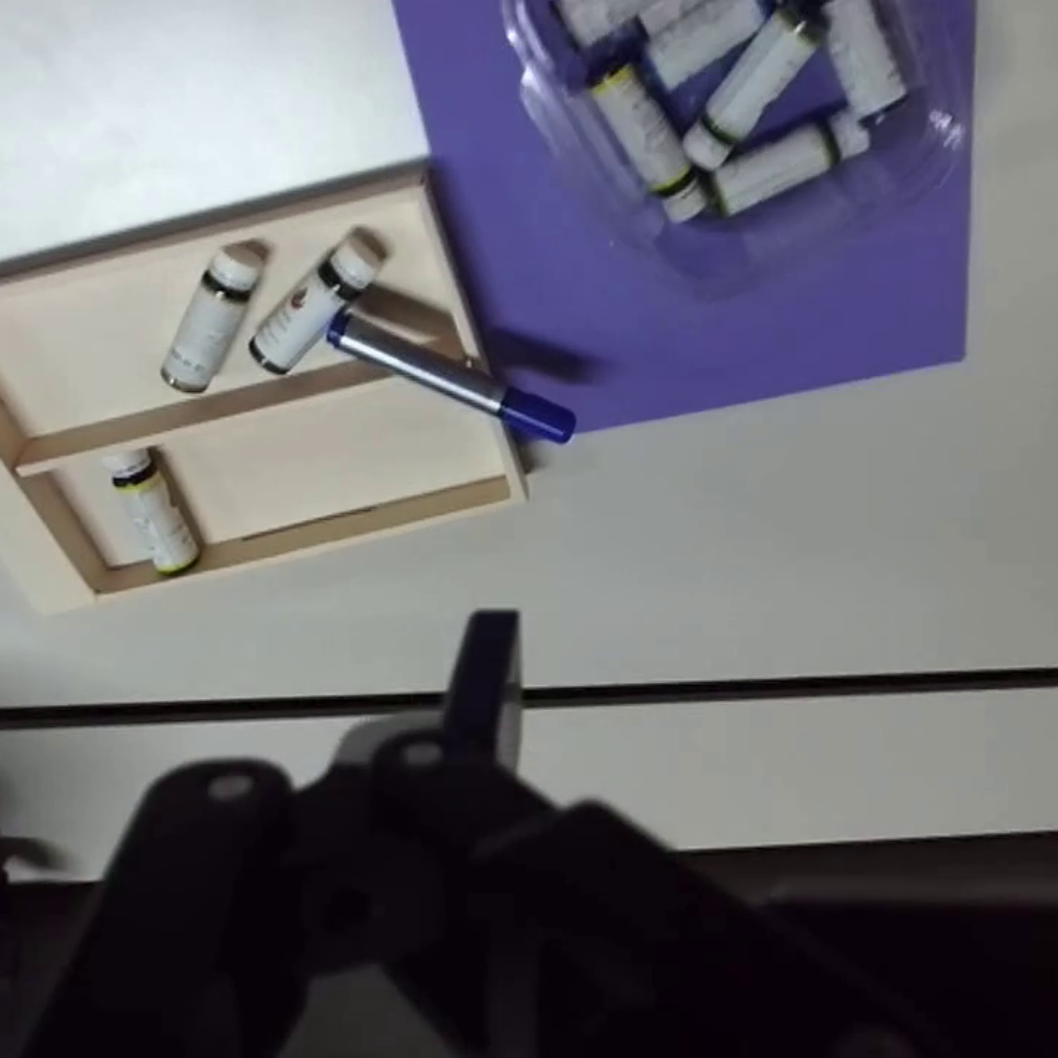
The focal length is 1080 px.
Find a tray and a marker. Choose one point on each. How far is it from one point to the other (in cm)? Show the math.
Tray: at (318, 460), depth ≈ 59.4 cm
Marker: at (363, 340), depth ≈ 51.8 cm
Offset across the image ≈ 6.8 cm
Depth offset = 59.4 - 51.8 = 7.6 cm
Distance = √(offset across the image² + depth offset²) = √(6.8² + 7.6²) = 10.2 cm
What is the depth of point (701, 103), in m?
0.493
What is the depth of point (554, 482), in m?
0.621
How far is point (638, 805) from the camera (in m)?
0.791
